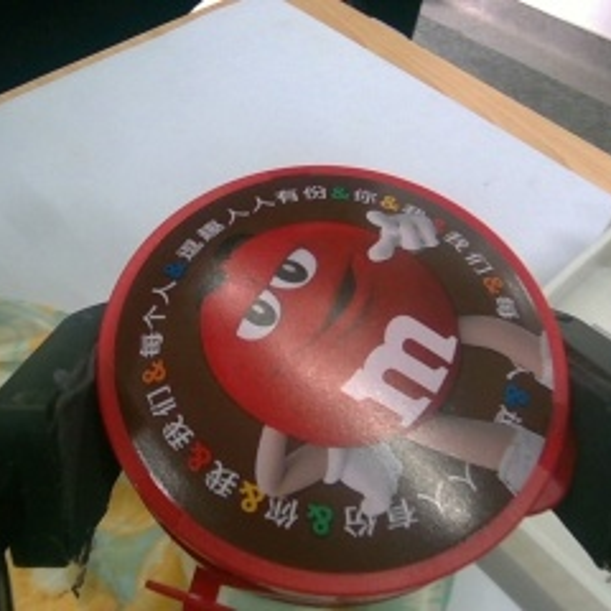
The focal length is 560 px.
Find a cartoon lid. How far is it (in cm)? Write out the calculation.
Position in the image: (332, 372)
Opposite edges: (100, 384), (563, 384)
Span in the image = 563 − 100 = 463 px
Actual span ≈ 6.4 cm
Distance from the camera = focal length × actual span ÷ span in the image = 560 × 6.4 ÷ 463 = 7.7 cm
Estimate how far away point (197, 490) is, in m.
0.069
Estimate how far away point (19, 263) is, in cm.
32.9
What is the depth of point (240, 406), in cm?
7.4
